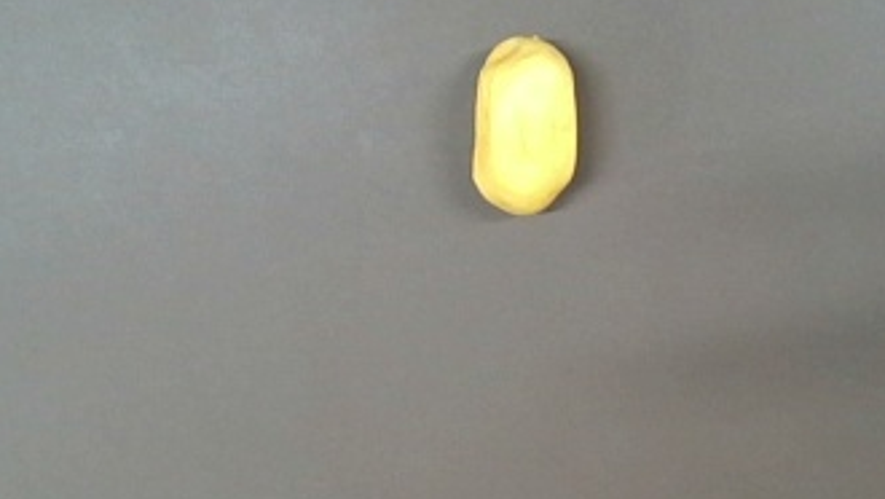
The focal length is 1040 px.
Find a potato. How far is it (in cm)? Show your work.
Location: (532, 127)
Edge pixels: (525, 36), (525, 215)
Size in pixels = 215 - 36 = 179 px
Physical size ≈ 9.2 cm
Depth = focal length × physical size / size in pixels = 1040 × 9.2 / 179 = 53.5 cm
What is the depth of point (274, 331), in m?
0.610
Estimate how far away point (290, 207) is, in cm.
59.4
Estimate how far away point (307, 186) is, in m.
0.591
